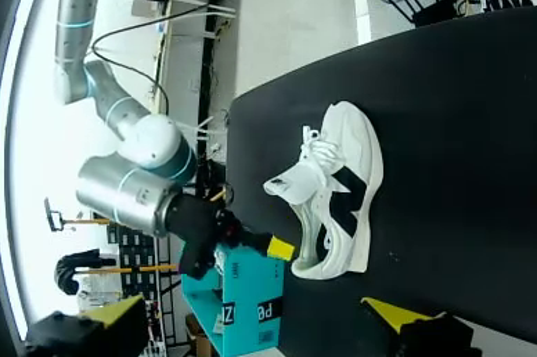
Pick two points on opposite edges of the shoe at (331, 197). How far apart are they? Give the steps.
Physical size ~ 25.2 cm
Edge pixels: (308, 127), (357, 272)
Size in the image = sqrt((357 - 308)**2 + (272 - 127)**2) = 153 px
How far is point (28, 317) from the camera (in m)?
2.76
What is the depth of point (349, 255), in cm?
43.7
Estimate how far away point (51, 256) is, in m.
2.85
